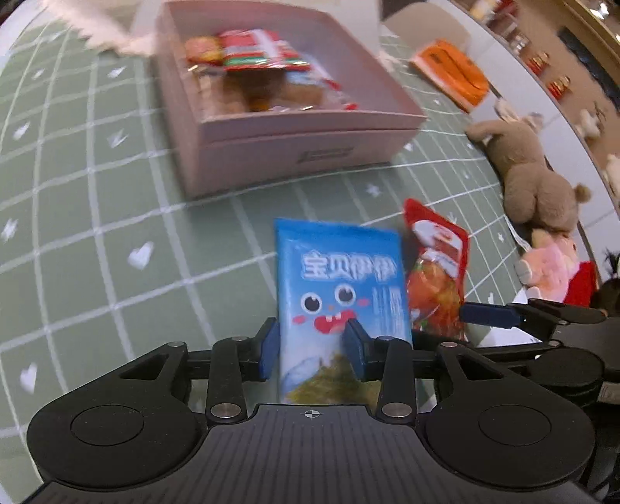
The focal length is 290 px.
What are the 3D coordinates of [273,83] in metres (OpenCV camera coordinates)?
(-0.026, -0.118, 0.176)

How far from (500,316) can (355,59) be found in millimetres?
288

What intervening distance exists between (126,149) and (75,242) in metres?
0.078

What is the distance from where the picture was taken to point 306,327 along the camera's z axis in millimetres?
162

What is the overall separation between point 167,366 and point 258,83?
189 mm

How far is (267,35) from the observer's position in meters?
0.210

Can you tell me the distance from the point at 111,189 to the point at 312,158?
0.474 ft

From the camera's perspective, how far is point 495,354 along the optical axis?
4.95 inches

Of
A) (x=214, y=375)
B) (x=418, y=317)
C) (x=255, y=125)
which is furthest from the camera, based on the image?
(x=418, y=317)

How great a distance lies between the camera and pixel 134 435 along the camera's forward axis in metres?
0.044

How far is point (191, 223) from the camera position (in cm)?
17.1

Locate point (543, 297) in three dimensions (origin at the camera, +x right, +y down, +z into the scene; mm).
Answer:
(318, 61, 298)

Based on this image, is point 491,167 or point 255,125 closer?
point 255,125

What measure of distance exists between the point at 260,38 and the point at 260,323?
0.767ft

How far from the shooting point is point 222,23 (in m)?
0.218

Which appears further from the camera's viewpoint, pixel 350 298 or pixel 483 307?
pixel 483 307

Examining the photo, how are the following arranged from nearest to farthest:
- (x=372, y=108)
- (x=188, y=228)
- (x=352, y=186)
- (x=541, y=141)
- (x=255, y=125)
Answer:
(x=255, y=125)
(x=188, y=228)
(x=352, y=186)
(x=372, y=108)
(x=541, y=141)

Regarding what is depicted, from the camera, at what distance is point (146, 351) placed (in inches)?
5.19

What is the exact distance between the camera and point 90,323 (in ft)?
0.402

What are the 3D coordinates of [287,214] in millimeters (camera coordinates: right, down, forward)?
(-17, -28, 203)

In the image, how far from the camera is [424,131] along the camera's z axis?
0.344 m

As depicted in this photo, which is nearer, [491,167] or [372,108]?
[372,108]

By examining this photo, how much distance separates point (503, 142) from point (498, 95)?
843mm
